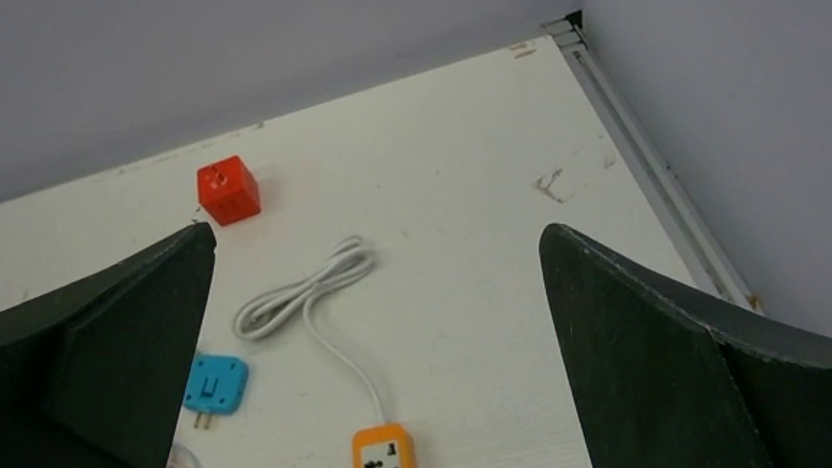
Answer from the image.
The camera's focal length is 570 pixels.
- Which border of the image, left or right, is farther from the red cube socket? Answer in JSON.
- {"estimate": "right"}
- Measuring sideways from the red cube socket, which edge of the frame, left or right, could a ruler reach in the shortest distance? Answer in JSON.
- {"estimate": "left"}
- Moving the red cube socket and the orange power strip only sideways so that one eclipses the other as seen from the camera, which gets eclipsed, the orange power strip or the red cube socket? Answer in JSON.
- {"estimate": "the red cube socket"}
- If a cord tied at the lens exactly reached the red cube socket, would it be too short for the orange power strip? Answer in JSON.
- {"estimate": "no"}
